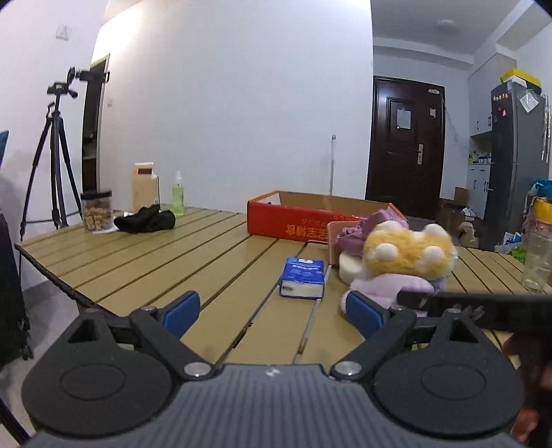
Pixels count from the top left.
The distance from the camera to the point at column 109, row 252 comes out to 0.4 m.
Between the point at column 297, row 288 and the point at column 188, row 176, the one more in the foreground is the point at column 297, row 288.
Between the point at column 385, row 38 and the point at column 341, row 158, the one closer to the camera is the point at column 341, row 158.
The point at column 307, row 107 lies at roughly 1.6 m from the camera.
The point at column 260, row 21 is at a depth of 1.5 m.
